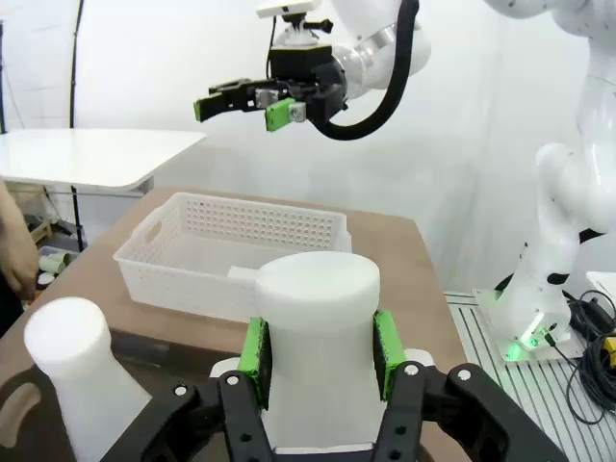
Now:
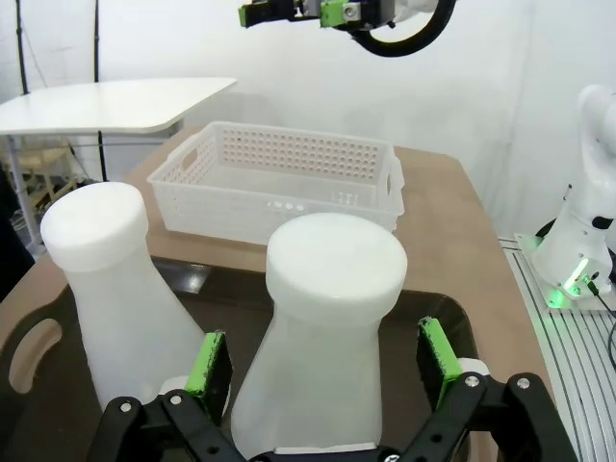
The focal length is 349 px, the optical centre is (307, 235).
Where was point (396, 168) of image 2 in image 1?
[347, 244]
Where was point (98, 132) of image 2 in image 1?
[70, 185]
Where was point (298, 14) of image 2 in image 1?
[252, 105]
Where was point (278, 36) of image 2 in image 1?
hidden
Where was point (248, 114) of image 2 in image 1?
[217, 167]
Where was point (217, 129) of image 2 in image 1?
[180, 200]
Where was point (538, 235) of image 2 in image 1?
[497, 289]
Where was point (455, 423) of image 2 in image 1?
on the gripper
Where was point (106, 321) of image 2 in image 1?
[81, 411]
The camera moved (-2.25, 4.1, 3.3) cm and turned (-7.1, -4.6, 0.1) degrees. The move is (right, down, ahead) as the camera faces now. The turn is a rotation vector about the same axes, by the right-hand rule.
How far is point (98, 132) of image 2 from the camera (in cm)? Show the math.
In image 1: (70, 185)
Lens distortion: too large to triangulate
Depth by eye ~ 74.1 cm
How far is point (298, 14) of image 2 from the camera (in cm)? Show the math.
In image 1: (252, 105)
Lens distortion: too large to triangulate
Depth by eye ~ 31.4 cm
